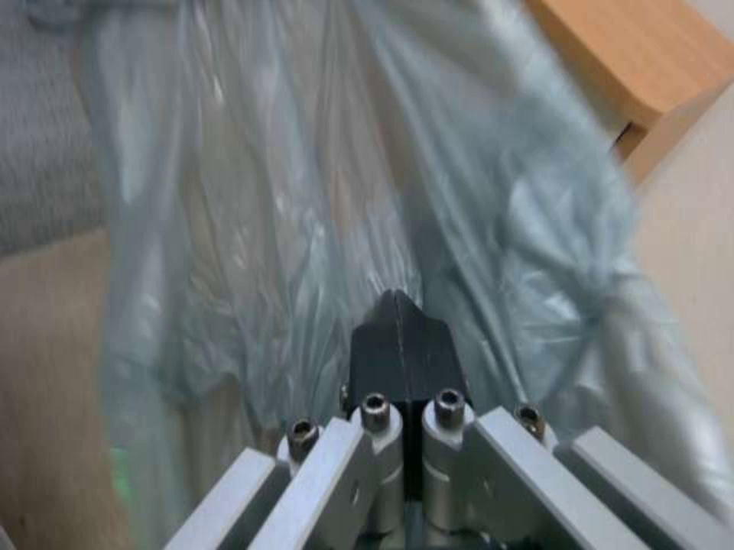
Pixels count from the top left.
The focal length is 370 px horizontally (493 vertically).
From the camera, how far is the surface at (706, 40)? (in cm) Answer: 41.6
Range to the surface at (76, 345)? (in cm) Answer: 47.2
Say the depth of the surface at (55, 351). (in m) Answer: 0.458
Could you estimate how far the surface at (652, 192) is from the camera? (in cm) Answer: 58.5
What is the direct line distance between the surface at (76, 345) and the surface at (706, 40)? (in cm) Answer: 79.8
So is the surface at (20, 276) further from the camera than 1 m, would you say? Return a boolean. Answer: False
